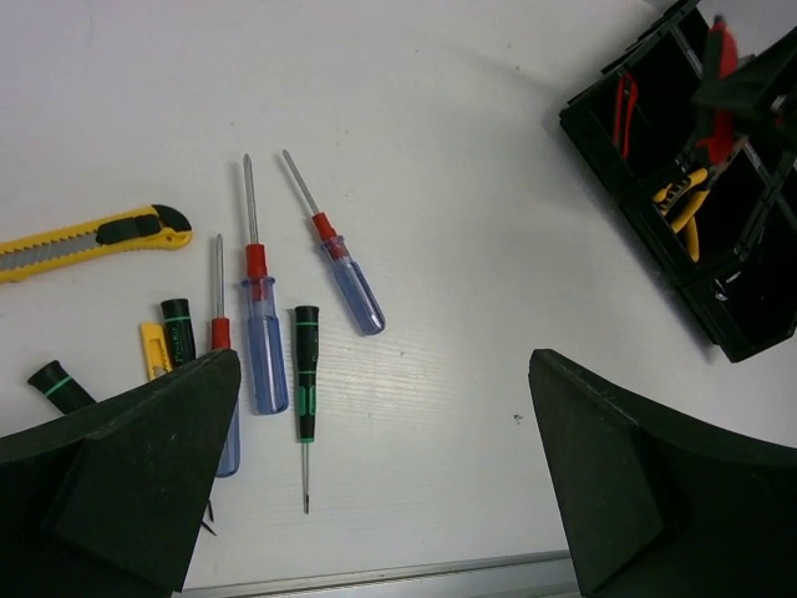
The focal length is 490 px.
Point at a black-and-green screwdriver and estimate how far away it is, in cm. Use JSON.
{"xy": [305, 312], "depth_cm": 34.9}
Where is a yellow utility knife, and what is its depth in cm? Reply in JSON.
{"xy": [153, 227], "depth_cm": 31.3}
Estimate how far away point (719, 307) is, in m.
0.54
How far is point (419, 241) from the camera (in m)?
0.42
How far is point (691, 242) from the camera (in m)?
0.56
